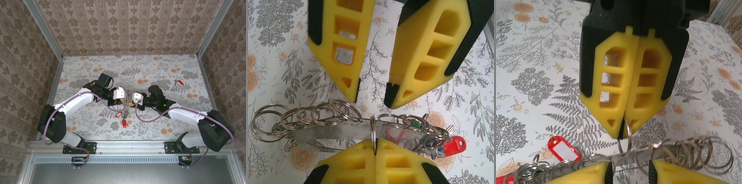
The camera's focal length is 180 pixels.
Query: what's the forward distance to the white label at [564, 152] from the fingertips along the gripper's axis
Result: 107mm.
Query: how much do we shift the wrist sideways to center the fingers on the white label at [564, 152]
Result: Left 81mm.
